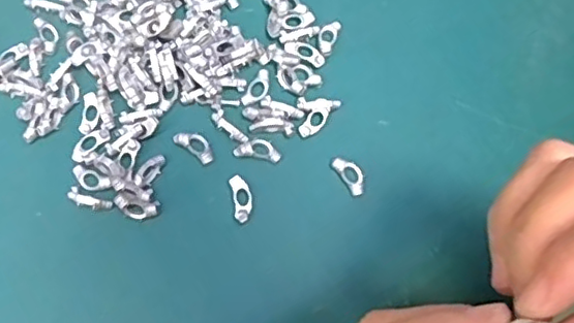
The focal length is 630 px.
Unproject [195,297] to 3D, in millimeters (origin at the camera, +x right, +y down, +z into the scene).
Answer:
(-42, 62, 292)

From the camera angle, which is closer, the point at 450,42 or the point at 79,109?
the point at 79,109

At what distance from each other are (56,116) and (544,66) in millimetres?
247

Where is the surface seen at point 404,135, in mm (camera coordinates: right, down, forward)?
(56, -13, 320)

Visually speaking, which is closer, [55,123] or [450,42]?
[55,123]

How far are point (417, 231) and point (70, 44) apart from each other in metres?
0.19

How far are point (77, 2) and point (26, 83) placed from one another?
0.05 meters

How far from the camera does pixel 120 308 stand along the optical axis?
28.5 cm

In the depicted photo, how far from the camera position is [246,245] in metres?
0.30

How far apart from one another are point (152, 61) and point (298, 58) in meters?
0.07

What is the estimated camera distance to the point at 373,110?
322 mm

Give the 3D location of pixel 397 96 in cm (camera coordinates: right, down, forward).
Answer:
(5.4, -3.3, 32.6)

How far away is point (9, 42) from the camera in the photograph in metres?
0.30

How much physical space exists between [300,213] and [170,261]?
65 millimetres

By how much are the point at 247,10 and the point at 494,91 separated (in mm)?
131

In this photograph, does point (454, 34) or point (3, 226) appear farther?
point (454, 34)

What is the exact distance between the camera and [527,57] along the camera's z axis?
34.2 centimetres

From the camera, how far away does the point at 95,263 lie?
286 mm

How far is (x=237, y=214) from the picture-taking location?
29.5 centimetres

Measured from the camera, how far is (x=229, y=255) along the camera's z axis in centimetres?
29.7

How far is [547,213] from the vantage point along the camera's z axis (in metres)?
0.18
